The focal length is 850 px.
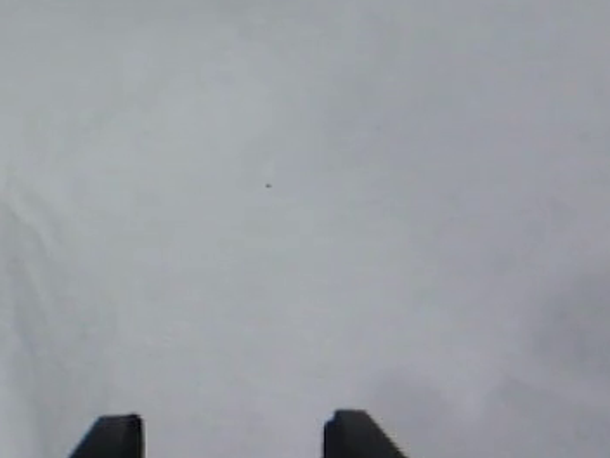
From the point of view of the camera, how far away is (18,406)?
25.4cm

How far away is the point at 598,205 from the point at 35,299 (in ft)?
0.577

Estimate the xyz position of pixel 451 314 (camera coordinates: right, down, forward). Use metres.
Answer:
(0.038, 0.023, 0.229)

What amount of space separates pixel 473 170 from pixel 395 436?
85 mm

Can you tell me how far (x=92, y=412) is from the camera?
244 mm

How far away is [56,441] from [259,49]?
0.536 ft

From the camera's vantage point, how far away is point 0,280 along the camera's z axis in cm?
29.1

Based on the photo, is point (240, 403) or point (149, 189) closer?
point (240, 403)

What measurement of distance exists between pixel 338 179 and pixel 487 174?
0.148 feet

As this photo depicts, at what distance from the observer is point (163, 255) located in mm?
274

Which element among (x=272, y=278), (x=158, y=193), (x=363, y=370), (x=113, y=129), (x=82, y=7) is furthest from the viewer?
(x=82, y=7)

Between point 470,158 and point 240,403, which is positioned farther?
point 470,158

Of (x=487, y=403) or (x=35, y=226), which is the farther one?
(x=35, y=226)

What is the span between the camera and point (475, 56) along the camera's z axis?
285mm

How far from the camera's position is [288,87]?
30.6cm

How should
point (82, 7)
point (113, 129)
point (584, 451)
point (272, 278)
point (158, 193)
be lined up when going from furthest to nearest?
point (82, 7)
point (113, 129)
point (158, 193)
point (272, 278)
point (584, 451)

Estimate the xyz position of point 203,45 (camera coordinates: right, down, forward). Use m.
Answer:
(-0.040, -0.073, 0.338)

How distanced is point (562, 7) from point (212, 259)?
0.139 meters

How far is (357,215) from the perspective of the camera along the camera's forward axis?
25.9 cm

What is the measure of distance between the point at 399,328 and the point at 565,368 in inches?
1.67

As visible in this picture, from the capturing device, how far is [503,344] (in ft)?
0.718

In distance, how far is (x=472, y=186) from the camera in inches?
9.96

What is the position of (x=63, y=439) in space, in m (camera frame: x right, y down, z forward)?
(-0.070, 0.061, 0.241)
